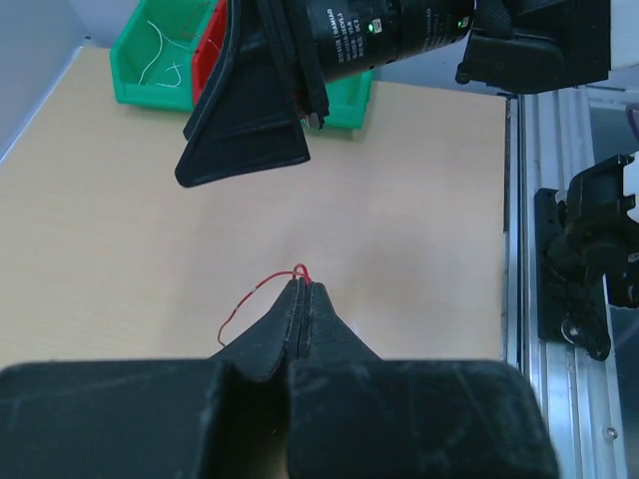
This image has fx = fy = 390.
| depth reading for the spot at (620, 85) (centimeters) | 57.6 |
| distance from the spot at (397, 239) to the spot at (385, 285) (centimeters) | 6.4 |
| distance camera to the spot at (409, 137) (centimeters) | 55.6 |
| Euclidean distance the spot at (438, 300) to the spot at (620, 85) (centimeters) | 45.0 |
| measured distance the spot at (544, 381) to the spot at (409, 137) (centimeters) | 35.0 |
